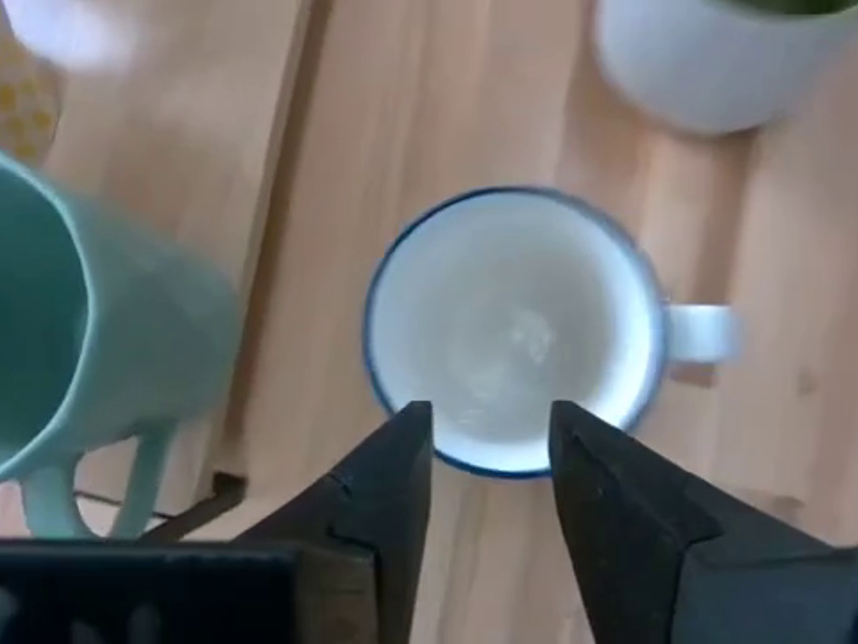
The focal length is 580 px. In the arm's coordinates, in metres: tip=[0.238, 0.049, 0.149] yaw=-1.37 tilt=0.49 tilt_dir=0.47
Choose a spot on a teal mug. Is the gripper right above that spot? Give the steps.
Teal mug: at (54, 324)
Where the gripper would land: (510, 417)
Offset right in the image ≈ -0.175 m
Offset up in the image ≈ 0.034 m
Image right, in the arm's axes = (cos(yaw), sin(yaw)) = (cos(-1.37), sin(-1.37)) = (0.199, -0.980)
Image up, in the arm's axes = (-sin(yaw), cos(yaw)) = (0.980, 0.199)
Move = offset right × image right + offset up × image up = -0.175 × (0.199, -0.980) + 0.034 × (0.980, 0.199) = (-0.002, 0.178) m
Target = tip + move = (0.238, 0.049) + (-0.002, 0.178) = (0.236, 0.227) m
Distance to move = √((-0.002)² + 0.178²) = 0.178 m
Lined up (within 0.02 m)? 0.178 ≥ 0.02, so no
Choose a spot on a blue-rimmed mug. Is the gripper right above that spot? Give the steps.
Blue-rimmed mug: at (522, 319)
Where the gripper would land: (510, 417)
Offset right in the image ≈ 0.004 m
Offset up in the image ≈ 0.030 m
Image right, in the arm's axes = (cos(yaw), sin(yaw)) = (cos(-1.37), sin(-1.37)) = (0.199, -0.980)
Image up, in the arm's axes = (-sin(yaw), cos(yaw)) = (0.980, 0.199)
Move = offset right × image right + offset up × image up = 0.004 × (0.199, -0.980) + 0.030 × (0.980, 0.199) = (0.030, 0.002) m
Target = tip + move = (0.238, 0.049) + (0.030, 0.002) = (0.268, 0.051) m
Distance to move = √(0.030² + 0.002²) = 0.030 m
Lined up (within 0.02 m)? 0.030 ≥ 0.02, so no
